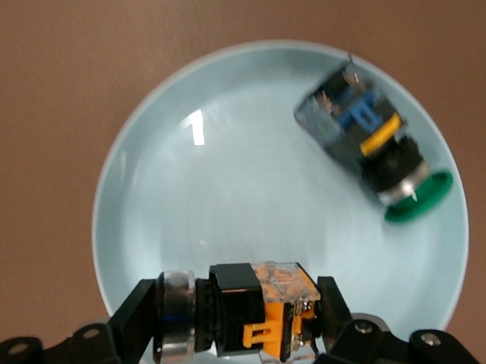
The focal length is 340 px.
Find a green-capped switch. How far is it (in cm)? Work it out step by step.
Location: (374, 150)
Endpoints: (320, 83), (432, 207)
Span in the image = √((432 - 320)² + (207 - 83)²) = 167 px
Actual span ≈ 7.6 cm
Distance from the camera = focal length · actual span / span in the image = 340 · 7.6 / 167 = 15.5 cm
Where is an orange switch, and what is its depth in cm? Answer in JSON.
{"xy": [256, 312], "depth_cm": 13.1}
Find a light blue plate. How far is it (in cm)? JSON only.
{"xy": [239, 185], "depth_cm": 18.3}
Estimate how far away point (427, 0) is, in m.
0.199
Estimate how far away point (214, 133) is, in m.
0.184
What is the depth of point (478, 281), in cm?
18.7
